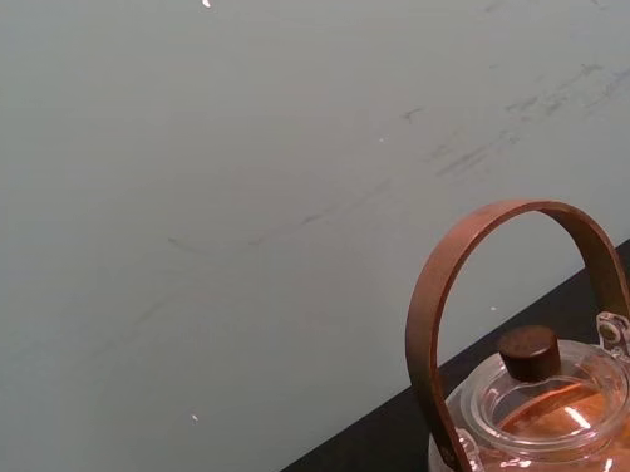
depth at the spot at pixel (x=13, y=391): 39 centimeters
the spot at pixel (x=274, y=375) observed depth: 43 centimeters
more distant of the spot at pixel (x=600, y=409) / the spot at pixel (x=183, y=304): the spot at pixel (x=183, y=304)
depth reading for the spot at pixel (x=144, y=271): 39 centimeters
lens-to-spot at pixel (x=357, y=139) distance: 40 centimeters
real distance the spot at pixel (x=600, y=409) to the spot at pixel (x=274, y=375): 28 centimeters
